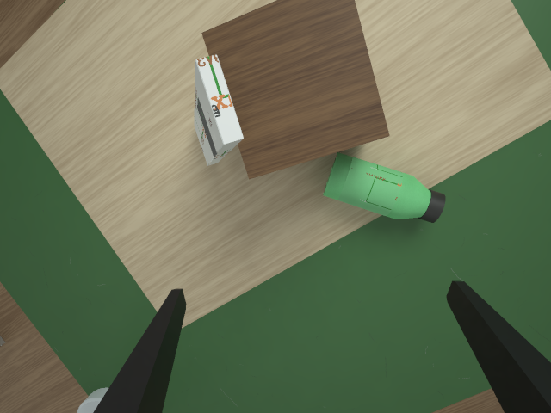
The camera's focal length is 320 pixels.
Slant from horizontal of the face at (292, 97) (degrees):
0 deg
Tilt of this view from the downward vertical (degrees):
15 deg
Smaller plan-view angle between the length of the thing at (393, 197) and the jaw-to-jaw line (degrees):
18 deg
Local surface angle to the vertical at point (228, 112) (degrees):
64 deg
